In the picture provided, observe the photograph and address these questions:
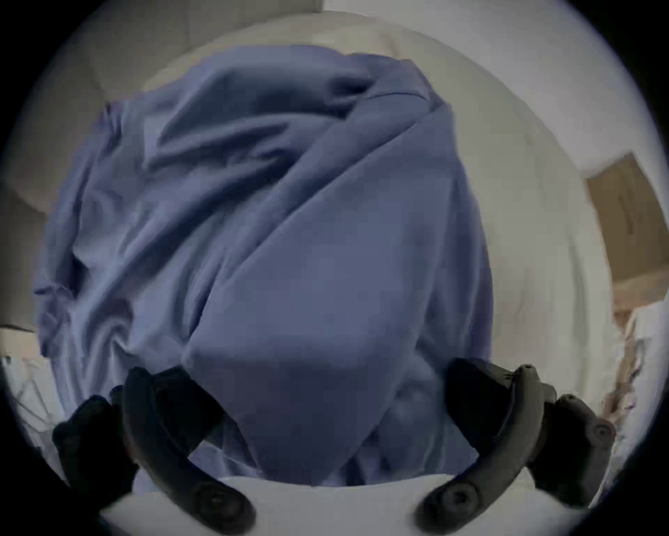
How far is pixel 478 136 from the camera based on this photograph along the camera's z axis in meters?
0.103

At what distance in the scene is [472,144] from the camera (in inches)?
4.05
